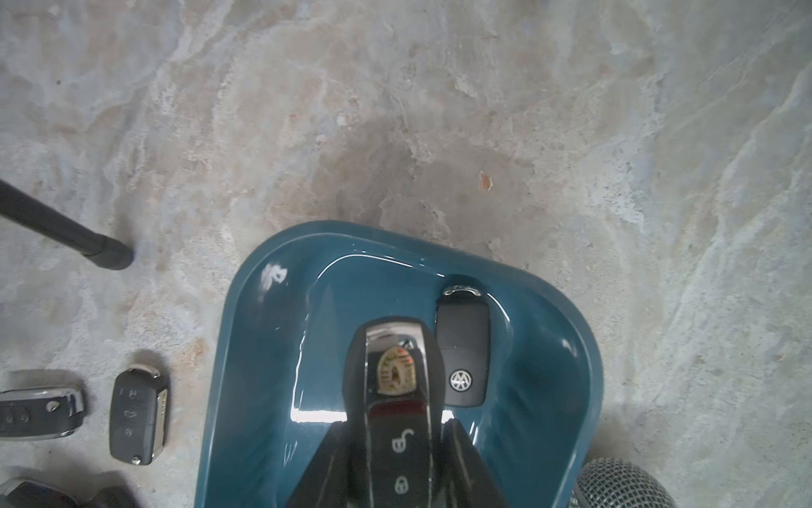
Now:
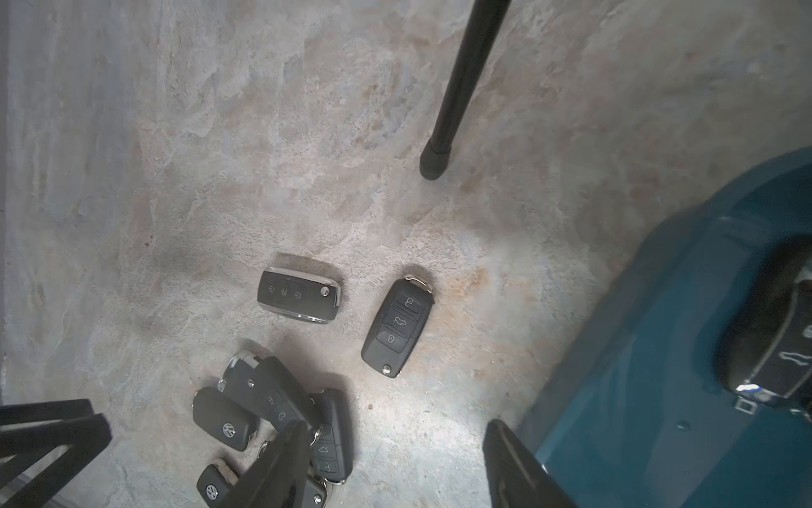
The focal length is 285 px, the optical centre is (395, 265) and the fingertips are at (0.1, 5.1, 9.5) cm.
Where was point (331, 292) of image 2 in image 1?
[62, 403]
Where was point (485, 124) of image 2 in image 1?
[156, 204]
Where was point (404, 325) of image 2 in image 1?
[135, 416]
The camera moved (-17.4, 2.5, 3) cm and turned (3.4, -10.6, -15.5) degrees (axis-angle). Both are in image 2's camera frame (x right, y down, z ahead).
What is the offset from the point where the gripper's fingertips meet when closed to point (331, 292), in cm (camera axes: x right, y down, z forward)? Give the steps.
In image 1: (62, 403)
Lens distortion: small
Corrected for the turn = (62, 403) rotated by (-3.4, 10.6, 15.5) degrees = (139, 324)
Disparity in x = 139 − 331 = -192 px
Pixels from centre = 139 − 395 = -256 px
Depth = (focal length × move right − pixels from centre × move ahead) ÷ disparity = (285 × (-17.4) − (-256) × 3) ÷ (-192) = (-4959 − (-768)) ÷ (-192) = -4191 ÷ (-192) = 21.8 cm
Right of the camera ≈ -4.9 cm
Down from the camera ≈ 1.9 cm
Offset = (right, down, depth) − fingertips = (-4.9, 1.9, 21.8) − (0.1, 5.1, 9.5) = (-5.0, -3.2, 12.3) cm
Is that point where the fingertips would close? no
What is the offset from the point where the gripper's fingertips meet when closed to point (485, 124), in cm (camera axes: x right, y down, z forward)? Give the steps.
In image 1: (156, 204)
Lens distortion: small
Corrected for the turn = (156, 204) rotated by (-3.4, 10.6, 15.5) degrees = (255, 180)
Disparity in x = 255 − 485 = -230 px
Pixels from centre = 255 − 395 = -140 px
Depth = (focal length × move right − pixels from centre × move ahead) ÷ disparity = (285 × (-17.4) − (-140) × 3) ÷ (-230) = (-4959 − (-420)) ÷ (-230) = -4539 ÷ (-230) = 19.7 cm
Right of the camera ≈ 6.3 cm
Down from the camera ≈ -9.1 cm
Offset = (right, down, depth) − fingertips = (6.3, -9.1, 19.7) − (0.1, 5.1, 9.5) = (6.2, -14.2, 10.2) cm
Is that point where the fingertips would close? no
